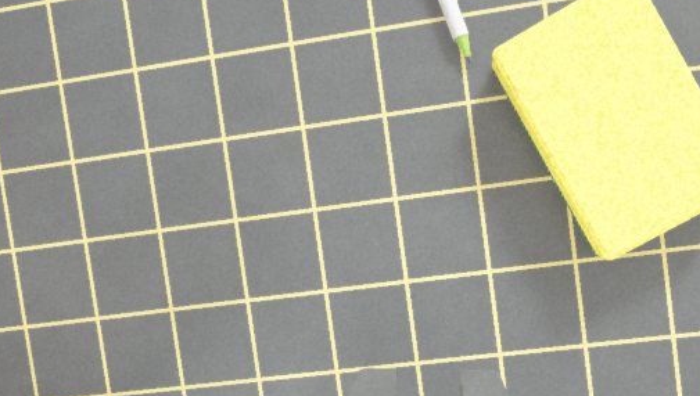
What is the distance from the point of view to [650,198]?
0.26 m

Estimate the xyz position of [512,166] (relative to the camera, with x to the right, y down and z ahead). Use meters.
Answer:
(0.083, -0.016, 0.304)

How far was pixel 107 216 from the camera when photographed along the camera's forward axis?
353 millimetres

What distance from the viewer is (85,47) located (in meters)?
0.36

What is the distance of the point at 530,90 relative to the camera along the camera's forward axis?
274mm

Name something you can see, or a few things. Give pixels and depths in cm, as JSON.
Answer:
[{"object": "sponge", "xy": [617, 118], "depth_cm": 26.5}]

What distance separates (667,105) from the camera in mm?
260

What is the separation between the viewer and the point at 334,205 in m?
0.32

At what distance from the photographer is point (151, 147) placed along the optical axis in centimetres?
34.8

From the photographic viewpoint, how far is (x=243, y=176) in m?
0.34
